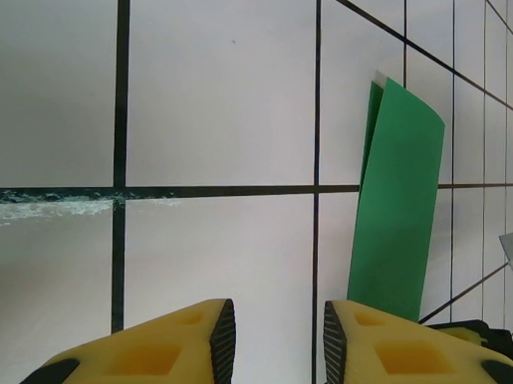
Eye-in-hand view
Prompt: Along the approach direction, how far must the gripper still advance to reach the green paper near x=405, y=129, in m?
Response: 0.178 metres

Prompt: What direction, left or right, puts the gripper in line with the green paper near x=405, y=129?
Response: right

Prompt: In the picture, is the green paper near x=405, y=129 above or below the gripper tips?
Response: above

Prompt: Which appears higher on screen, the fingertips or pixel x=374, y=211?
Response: pixel x=374, y=211

